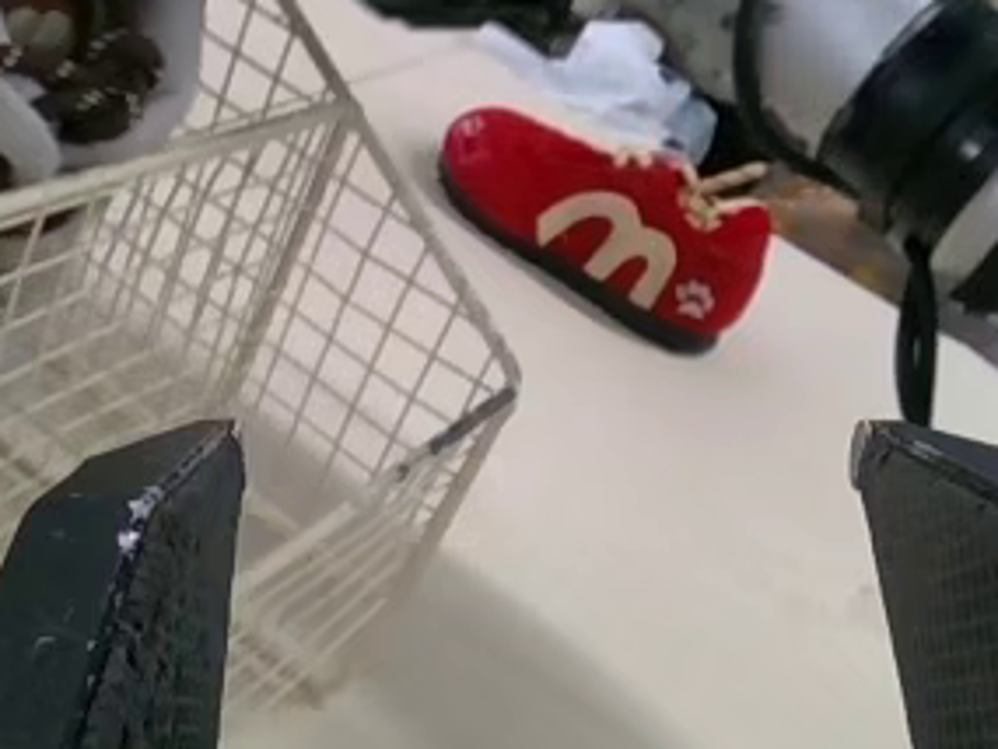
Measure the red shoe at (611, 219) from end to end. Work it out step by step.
Real span: about 15.7 cm
Edges: (452, 127), (752, 300)
Apparent span = sqrt((752 - 452)^2 + (300 - 127)^2) = 346 px
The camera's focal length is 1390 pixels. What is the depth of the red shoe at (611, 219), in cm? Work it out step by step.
Distance = focal length * real span / apparent span = 1390 * 15.7 / 346 = 63.1 cm
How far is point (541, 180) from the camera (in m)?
0.613
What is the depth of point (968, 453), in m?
0.088
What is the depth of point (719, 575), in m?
0.482
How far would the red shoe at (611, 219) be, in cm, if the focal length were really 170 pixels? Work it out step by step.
Distance = focal length * real span / apparent span = 170 * 15.7 / 346 = 7.7 cm
